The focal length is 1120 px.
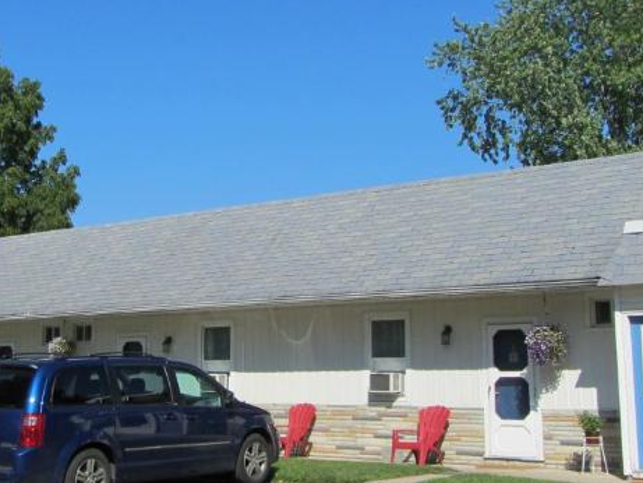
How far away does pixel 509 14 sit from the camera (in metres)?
44.2

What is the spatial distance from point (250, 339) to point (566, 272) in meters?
6.81

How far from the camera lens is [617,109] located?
4261cm

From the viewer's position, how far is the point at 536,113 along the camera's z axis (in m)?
42.7

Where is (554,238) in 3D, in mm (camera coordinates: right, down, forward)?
(3551, -74, 17746)

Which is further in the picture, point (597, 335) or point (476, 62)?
point (476, 62)

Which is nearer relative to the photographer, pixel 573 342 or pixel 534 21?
pixel 573 342

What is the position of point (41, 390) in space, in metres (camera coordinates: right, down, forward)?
(-3.16, 1.68, 12.50)

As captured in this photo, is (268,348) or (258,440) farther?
(268,348)

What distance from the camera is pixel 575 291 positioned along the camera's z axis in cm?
1691

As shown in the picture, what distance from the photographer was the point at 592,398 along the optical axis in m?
16.7

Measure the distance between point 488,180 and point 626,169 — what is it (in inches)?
116

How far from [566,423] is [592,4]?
29336mm

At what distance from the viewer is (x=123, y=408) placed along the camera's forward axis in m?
13.3

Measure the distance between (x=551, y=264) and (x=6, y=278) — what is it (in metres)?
15.1

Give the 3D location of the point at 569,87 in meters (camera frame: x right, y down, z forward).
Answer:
(8.97, -5.64, 41.63)

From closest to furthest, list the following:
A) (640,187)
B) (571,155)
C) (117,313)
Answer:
1. (640,187)
2. (117,313)
3. (571,155)

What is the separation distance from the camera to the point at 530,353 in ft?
55.9

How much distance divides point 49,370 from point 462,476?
20.2ft

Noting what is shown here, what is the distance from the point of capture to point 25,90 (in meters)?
54.3

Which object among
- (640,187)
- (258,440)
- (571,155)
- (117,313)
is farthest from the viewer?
(571,155)

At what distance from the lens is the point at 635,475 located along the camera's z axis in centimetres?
1564

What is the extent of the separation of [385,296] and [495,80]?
26.8m
